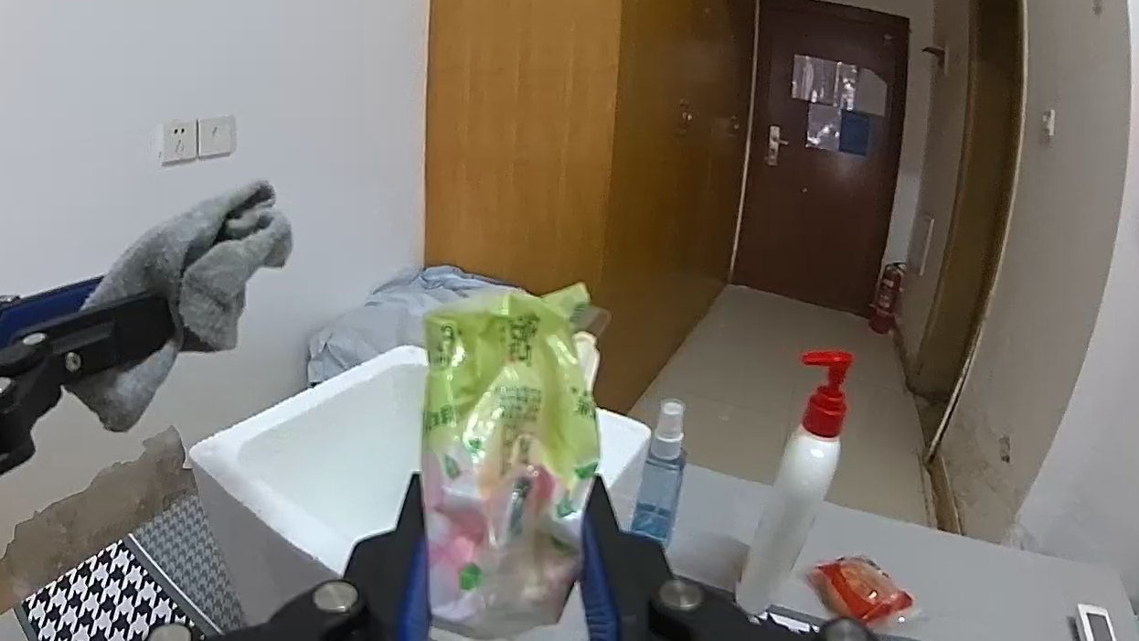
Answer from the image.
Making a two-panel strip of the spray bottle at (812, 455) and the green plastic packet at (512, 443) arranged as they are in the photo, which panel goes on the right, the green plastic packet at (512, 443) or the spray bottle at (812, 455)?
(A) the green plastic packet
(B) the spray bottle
(B)
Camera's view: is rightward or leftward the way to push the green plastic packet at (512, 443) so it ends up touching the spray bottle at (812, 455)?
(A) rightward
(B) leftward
(A)
